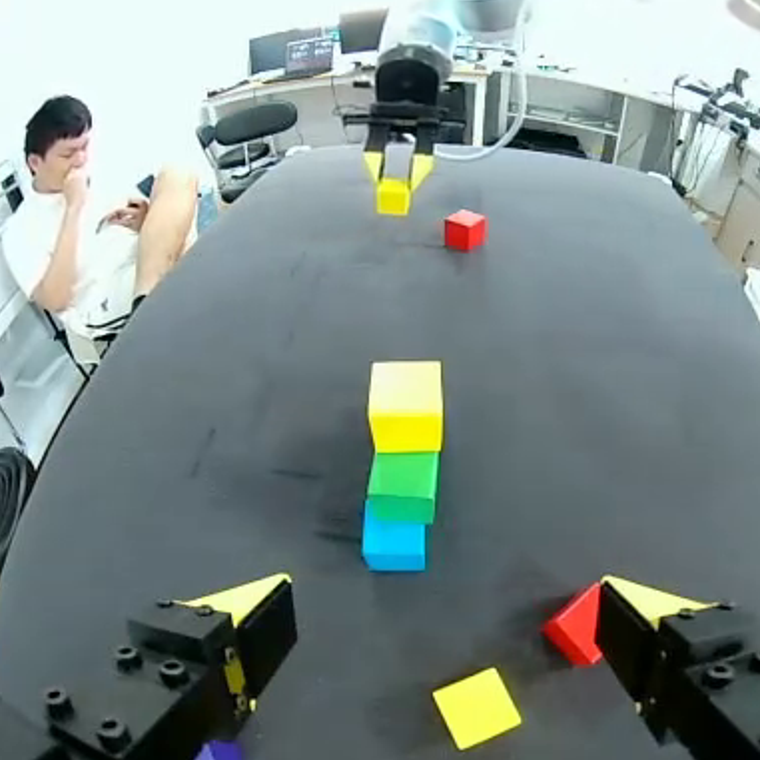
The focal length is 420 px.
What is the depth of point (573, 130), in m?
2.17
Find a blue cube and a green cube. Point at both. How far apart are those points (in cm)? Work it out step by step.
Blue cube: pixel (391, 541), depth ≈ 20.0 cm
Green cube: pixel (405, 479), depth ≈ 18.8 cm
Offset across the image ≈ 3.3 cm
Depth offset = 20.0 - 18.8 = 1.2 cm
Straight-line distance = √(offset across the image² + depth offset²) = √(3.3² + 1.2²) = 3.5 cm
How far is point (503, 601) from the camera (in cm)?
21.4
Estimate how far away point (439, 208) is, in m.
0.45
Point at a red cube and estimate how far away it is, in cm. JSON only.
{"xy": [467, 226], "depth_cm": 37.4}
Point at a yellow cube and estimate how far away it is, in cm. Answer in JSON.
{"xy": [475, 705], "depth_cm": 15.8}
